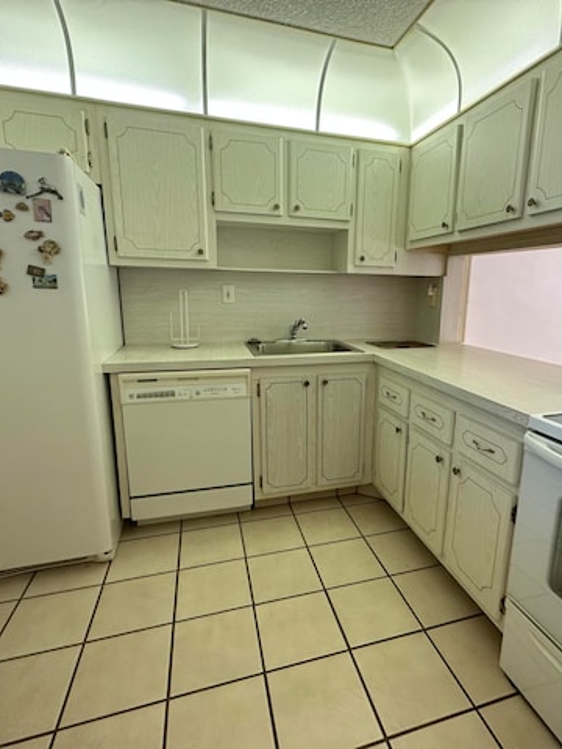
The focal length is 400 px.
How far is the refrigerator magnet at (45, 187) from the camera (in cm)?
149.5
